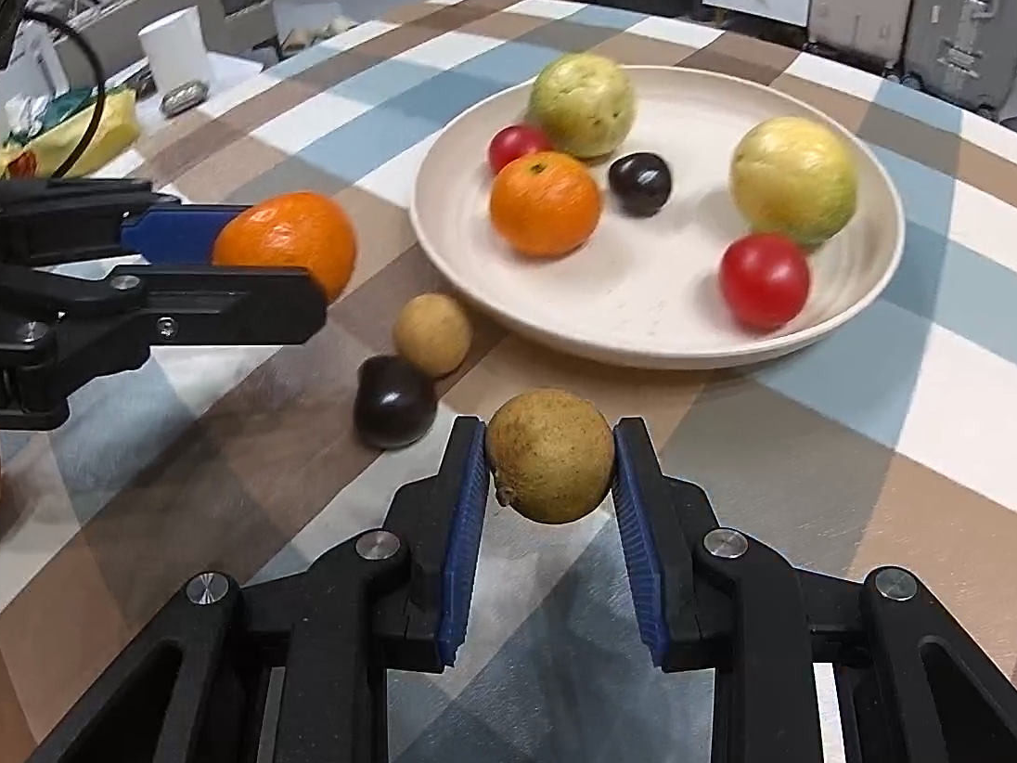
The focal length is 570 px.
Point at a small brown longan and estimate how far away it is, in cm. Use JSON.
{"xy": [551, 456], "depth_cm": 10.6}
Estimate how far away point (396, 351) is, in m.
0.17
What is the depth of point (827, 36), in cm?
140.8
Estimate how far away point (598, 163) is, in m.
0.26
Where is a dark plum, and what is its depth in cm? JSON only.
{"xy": [393, 402], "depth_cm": 15.5}
